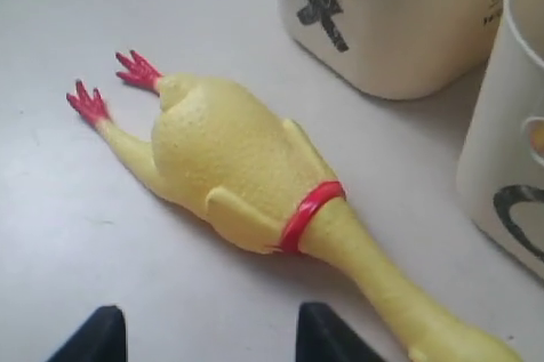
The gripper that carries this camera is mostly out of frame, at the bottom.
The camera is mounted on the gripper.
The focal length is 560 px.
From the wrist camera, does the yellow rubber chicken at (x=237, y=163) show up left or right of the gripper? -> Right.
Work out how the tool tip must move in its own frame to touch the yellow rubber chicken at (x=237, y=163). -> 0.7 inches to the right; 0.9 inches down; 8.1 inches forward.
